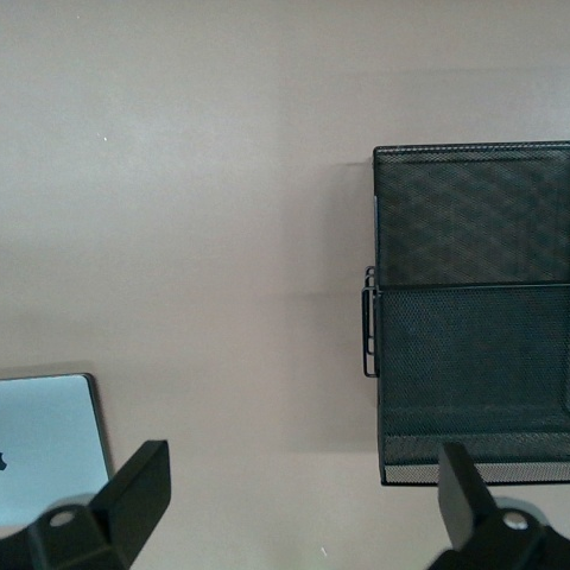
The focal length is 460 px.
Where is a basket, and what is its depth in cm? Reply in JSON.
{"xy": [506, 308], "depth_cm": 56.6}
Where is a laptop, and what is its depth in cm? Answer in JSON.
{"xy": [31, 444], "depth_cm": 62.1}
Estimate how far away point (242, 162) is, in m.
0.549
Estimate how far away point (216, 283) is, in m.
0.578
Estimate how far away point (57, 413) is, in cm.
61.1
